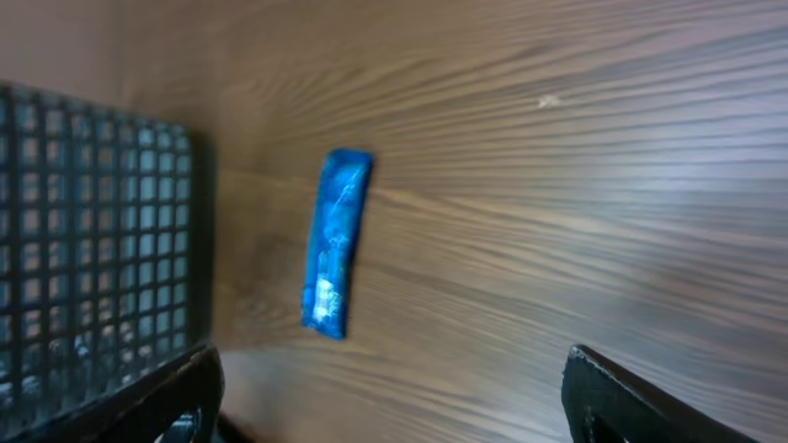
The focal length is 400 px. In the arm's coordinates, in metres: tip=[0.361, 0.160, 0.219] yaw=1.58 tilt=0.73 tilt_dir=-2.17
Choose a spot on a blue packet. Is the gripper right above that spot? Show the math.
Blue packet: pixel (349, 164)
Where the gripper would land: (587, 260)
Error right in the image ≈ -0.210 m
Error up in the image ≈ 0.077 m
Image right, in the arm's axes = (cos(yaw), sin(yaw)) = (cos(1.58), sin(1.58)) = (-0.009, 1.000)
Image up, in the arm's axes = (-sin(yaw), cos(yaw)) = (-1.000, -0.009)
Move = error right · image right + error up · image up = -0.210 · (-0.009, 1.000) + 0.077 · (-1.000, -0.009) = (-0.075, -0.211) m
Goal = tip + move = (0.361, 0.160) + (-0.075, -0.211) = (0.286, -0.051) m
Distance to move = √((-0.075)² + (-0.211)²) = 0.224 m
Lined up (within 0.02 m)? 0.224 ≥ 0.02, so no
